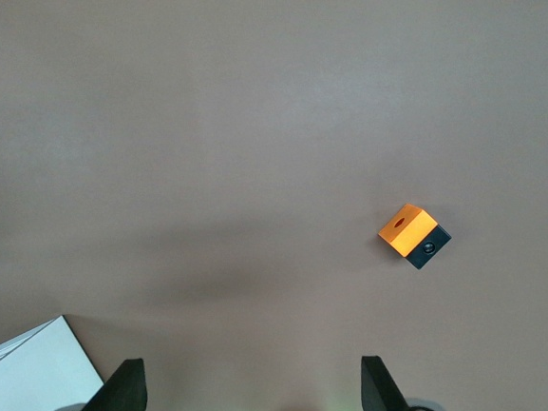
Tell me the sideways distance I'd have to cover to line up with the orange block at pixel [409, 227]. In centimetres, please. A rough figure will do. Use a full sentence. I need to move sideways to line up with the orange block at pixel [409, 227], and the move is 21 centimetres to the right.
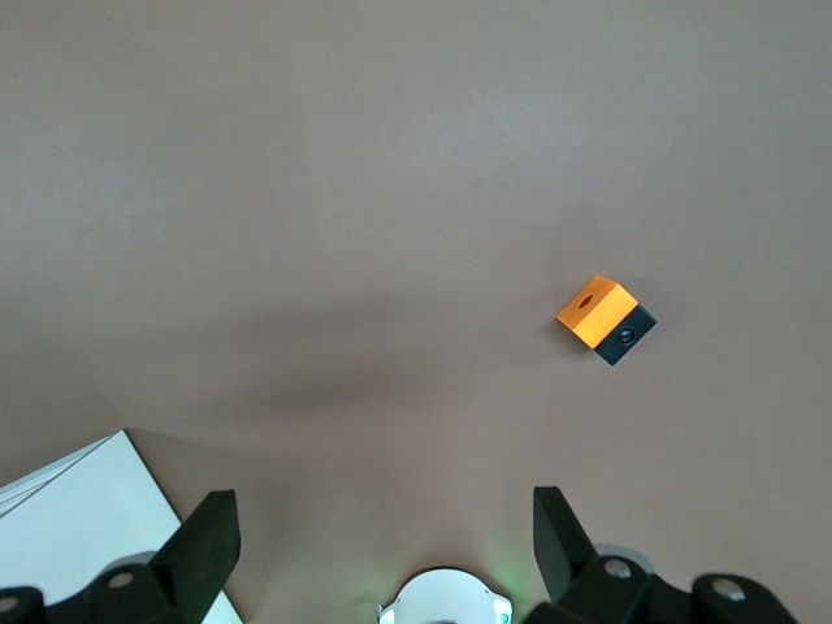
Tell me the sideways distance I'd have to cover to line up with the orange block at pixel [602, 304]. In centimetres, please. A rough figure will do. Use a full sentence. I need to move sideways to line up with the orange block at pixel [602, 304], and the move is 21 centimetres to the right.
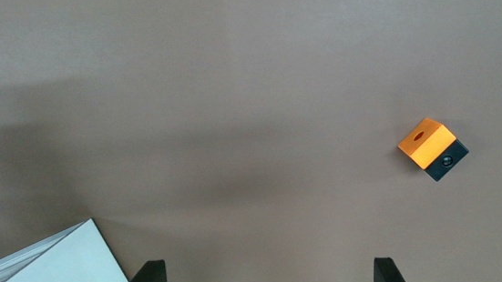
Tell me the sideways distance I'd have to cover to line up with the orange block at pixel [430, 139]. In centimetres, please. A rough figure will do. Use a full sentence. I need to move sideways to line up with the orange block at pixel [430, 139], and the move is 23 centimetres to the right.
